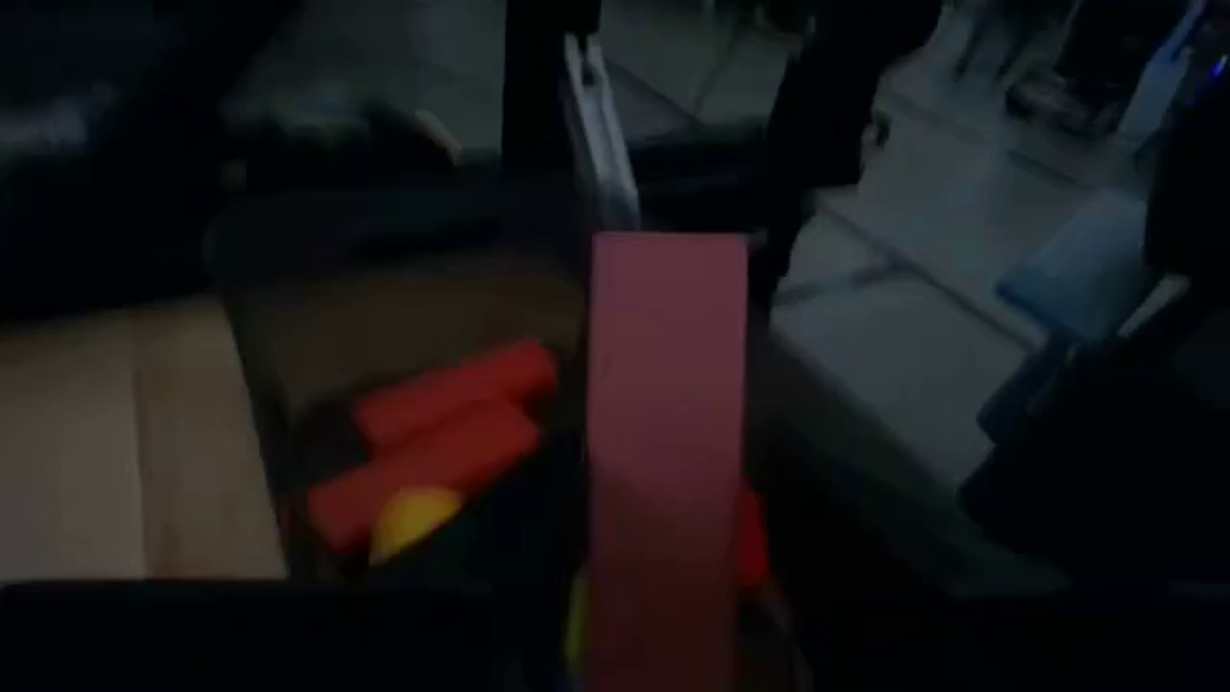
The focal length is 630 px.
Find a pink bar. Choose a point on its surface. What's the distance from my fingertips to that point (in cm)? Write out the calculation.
Where the fingertips would meet: pixel (676, 461), depth ≈ 11.0 cm
Pink bar: pixel (669, 443), depth ≈ 9.0 cm
Ahead = object depth - fingertip depth = 9.0 - 11.0 = -2.0 cm
Right of the fingertips ≈ -0.3 cm
Down from the fingertips ≈ -0.6 cm
Straight-line distance = √(ahead² + right² + down²) = √((-2.0)² + (-0.3)² + (-0.6)²) = 2.1 cm
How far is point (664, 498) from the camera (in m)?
0.090
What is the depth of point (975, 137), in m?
3.533
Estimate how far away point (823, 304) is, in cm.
201.4
